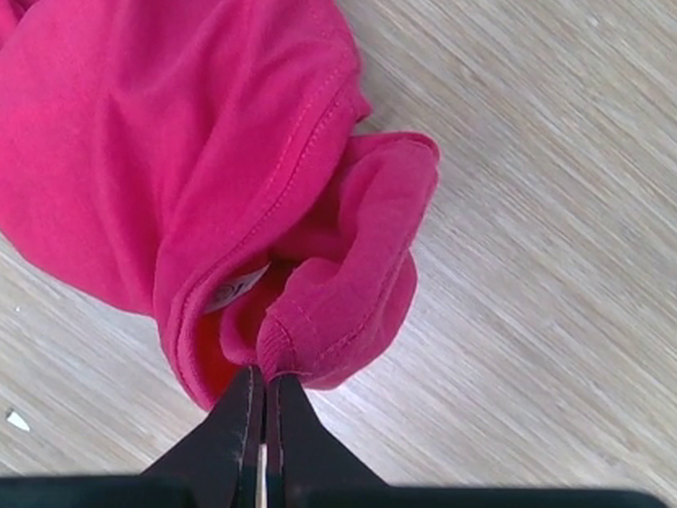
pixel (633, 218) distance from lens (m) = 0.31
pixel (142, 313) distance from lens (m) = 0.28
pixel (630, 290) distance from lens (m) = 0.32
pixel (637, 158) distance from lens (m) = 0.31
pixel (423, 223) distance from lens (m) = 0.31
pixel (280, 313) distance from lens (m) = 0.16
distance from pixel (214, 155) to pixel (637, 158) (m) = 0.19
